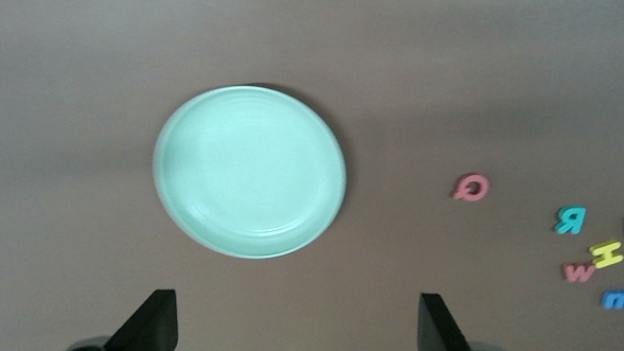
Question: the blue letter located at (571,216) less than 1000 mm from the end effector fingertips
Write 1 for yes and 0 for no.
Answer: 1

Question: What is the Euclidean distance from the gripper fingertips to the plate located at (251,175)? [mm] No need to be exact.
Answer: About 307 mm.

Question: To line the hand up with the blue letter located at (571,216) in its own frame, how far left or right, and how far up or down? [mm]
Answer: Right by 303 mm / down by 35 mm.

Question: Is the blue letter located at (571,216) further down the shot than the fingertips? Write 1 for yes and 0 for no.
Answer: 0.

